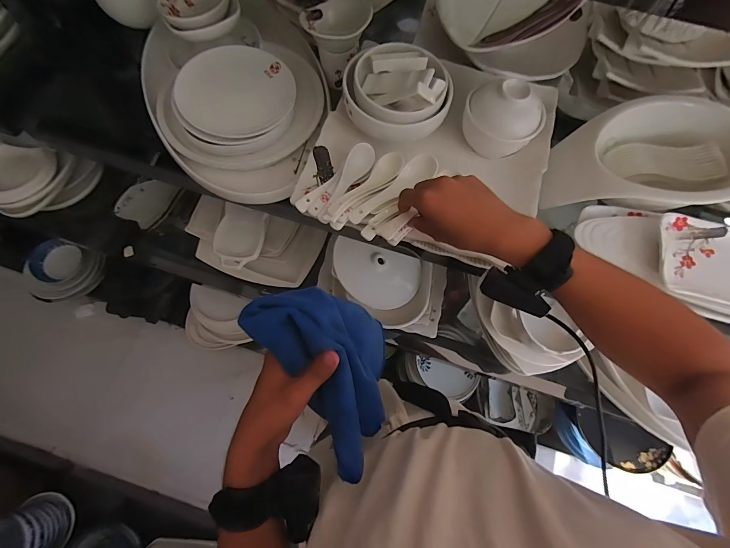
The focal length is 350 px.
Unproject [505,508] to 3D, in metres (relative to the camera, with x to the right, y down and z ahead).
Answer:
(0.101, 0.168, 0.247)

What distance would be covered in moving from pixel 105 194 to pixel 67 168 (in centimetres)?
15.1

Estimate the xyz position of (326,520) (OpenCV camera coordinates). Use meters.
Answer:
(-0.036, 0.231, 0.324)

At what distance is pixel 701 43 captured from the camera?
50.4 cm

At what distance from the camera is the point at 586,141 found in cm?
50.9

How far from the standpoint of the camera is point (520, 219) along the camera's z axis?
0.34 m

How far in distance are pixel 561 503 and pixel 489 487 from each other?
0.168 feet

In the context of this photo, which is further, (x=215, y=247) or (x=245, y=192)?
(x=215, y=247)

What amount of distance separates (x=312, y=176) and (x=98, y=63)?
598mm

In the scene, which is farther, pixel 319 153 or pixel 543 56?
pixel 543 56

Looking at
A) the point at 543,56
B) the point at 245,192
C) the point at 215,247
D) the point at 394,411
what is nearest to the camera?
the point at 394,411

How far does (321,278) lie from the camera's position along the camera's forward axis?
2.679ft

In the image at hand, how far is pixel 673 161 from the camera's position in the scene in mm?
501

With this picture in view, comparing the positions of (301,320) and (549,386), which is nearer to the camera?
(301,320)

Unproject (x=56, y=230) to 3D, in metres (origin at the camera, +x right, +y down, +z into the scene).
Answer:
(-0.807, -0.114, 0.902)

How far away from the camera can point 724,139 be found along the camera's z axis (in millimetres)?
486

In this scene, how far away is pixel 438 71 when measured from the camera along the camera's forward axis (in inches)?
18.57

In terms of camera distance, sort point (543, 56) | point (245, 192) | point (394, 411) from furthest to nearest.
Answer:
1. point (543, 56)
2. point (245, 192)
3. point (394, 411)

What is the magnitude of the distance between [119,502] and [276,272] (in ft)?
3.15

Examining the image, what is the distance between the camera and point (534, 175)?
1.656 ft

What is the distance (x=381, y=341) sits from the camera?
38.7 cm

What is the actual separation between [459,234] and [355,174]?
0.646 feet

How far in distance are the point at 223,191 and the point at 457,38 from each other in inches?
15.46
